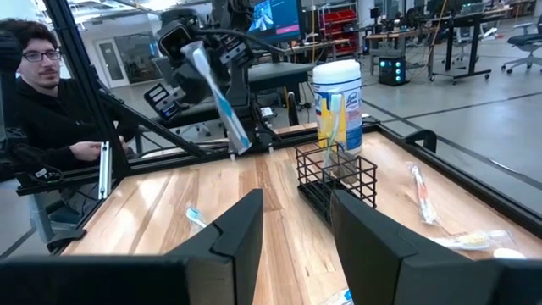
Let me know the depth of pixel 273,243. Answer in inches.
16.8 in
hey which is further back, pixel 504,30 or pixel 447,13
pixel 504,30
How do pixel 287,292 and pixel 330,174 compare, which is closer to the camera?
pixel 287,292
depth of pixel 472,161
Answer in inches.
85.7 in
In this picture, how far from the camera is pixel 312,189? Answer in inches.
20.3 in
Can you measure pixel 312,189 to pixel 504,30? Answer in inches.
266.1 in
